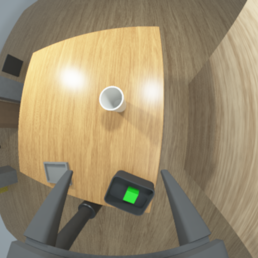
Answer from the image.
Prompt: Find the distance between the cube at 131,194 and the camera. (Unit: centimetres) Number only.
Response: 38.8

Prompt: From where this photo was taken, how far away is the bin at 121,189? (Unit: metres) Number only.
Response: 0.436

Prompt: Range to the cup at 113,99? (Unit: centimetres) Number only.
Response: 42.2

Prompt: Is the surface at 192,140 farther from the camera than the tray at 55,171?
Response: yes

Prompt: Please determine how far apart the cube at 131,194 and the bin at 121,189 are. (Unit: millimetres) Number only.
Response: 60

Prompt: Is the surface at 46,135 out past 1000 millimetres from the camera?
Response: no

